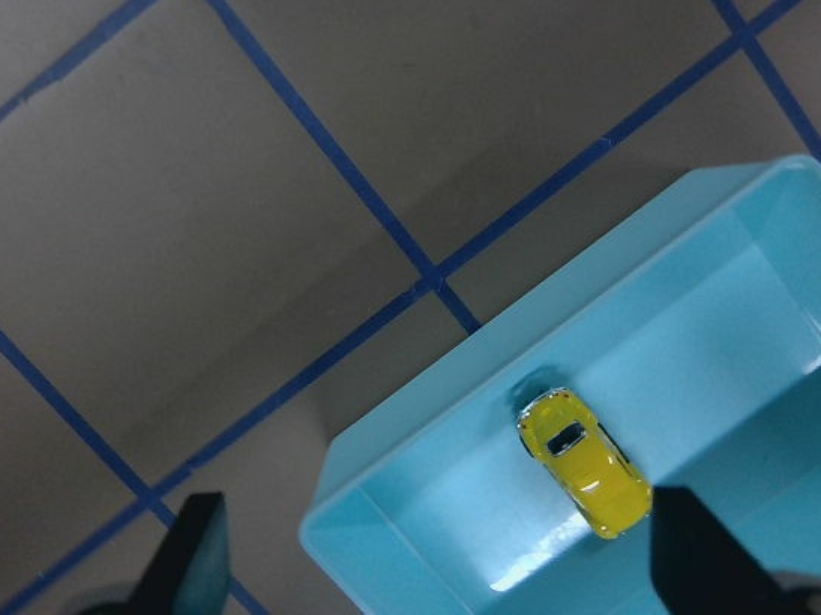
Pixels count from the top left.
The lateral move that lines the hand up with the car at (562, 431) is 3.8 inches right.
